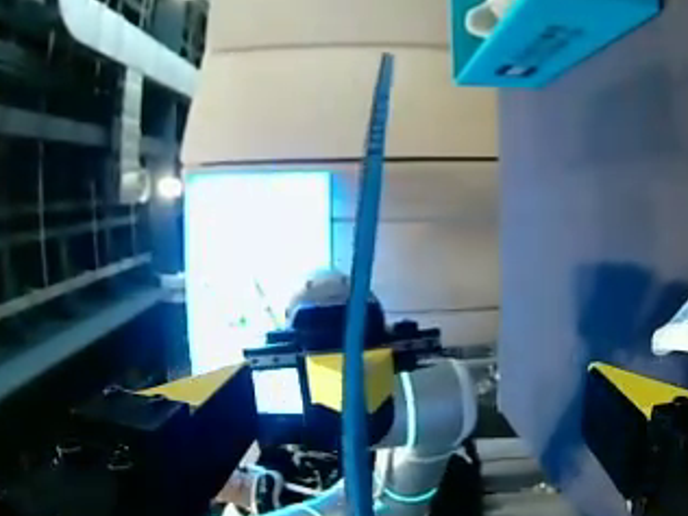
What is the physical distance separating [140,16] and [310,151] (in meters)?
5.72

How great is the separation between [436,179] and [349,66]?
27.48 inches

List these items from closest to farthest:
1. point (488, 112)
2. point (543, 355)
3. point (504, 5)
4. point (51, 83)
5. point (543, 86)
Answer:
point (504, 5)
point (543, 86)
point (543, 355)
point (488, 112)
point (51, 83)

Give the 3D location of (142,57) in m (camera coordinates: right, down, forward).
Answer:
(-3.097, -2.808, 5.864)

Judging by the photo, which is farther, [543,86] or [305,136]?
[305,136]

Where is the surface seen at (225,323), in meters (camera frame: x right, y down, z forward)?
(-0.514, 0.285, 1.923)

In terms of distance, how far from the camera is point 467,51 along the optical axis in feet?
2.18

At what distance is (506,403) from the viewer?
0.91m

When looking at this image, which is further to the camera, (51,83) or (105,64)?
(105,64)

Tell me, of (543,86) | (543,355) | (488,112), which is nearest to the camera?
(543,86)

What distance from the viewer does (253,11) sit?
2.08 metres

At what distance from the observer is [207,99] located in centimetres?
204.9

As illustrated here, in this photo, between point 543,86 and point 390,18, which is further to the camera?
point 390,18

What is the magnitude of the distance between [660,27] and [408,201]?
5.582 ft

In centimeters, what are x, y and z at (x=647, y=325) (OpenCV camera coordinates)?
(30.8, 7.9, 39.6)

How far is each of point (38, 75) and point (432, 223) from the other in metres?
5.28

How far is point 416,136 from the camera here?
6.548 ft

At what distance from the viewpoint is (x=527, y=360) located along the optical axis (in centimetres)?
77.8

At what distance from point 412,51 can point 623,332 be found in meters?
1.93

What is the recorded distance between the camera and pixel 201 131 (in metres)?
2.01

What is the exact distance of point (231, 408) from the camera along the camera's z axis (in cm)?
11.0

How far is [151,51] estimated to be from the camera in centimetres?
598.5

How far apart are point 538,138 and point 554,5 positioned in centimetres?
34.9
